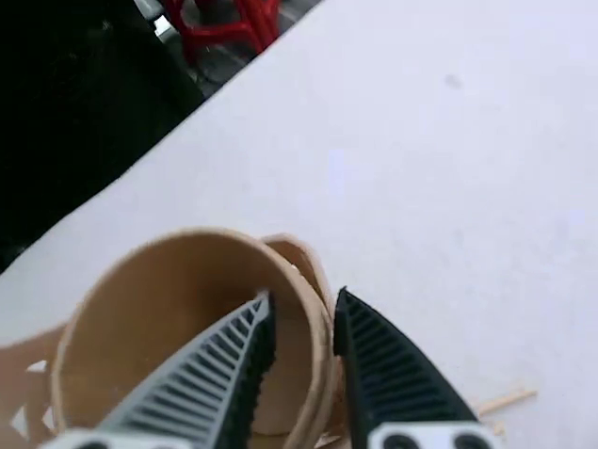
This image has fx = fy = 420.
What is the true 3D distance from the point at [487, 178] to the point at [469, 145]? 1.2 inches
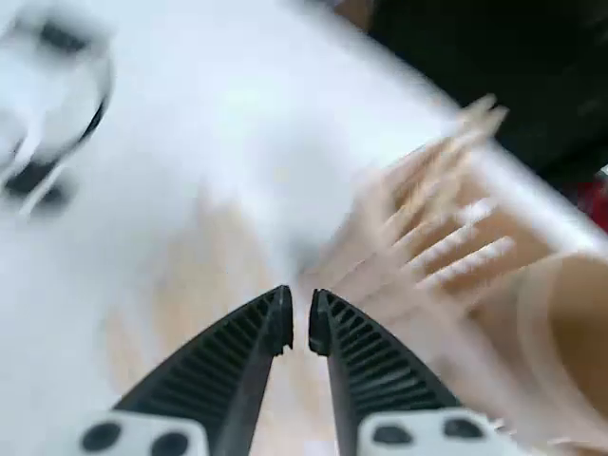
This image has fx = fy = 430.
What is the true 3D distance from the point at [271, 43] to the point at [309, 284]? 11.1 inches
